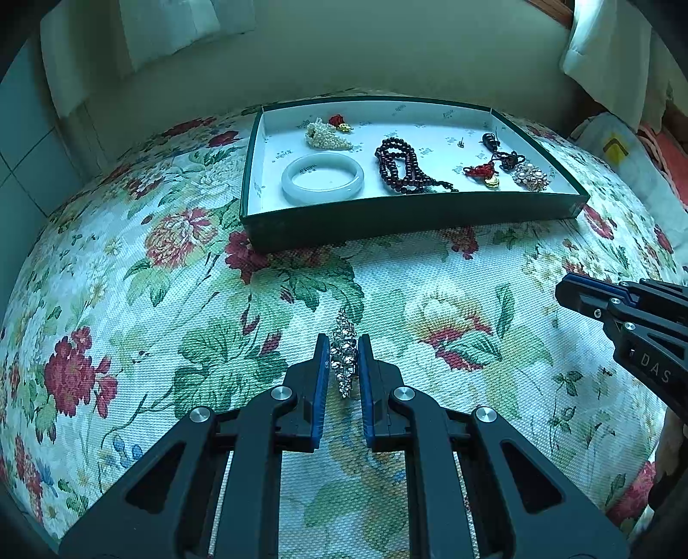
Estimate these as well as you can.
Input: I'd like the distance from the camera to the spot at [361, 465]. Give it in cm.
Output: It's 10.2 cm away.
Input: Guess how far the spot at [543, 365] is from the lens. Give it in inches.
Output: About 4.9 in.
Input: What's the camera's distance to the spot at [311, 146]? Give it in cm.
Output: The camera is 25.4 cm from the spot at [311, 146].
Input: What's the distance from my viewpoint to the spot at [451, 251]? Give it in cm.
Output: I'd say 17.4 cm.
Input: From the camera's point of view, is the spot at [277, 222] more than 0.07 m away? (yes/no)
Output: yes
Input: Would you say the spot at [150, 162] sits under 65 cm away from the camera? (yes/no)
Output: yes
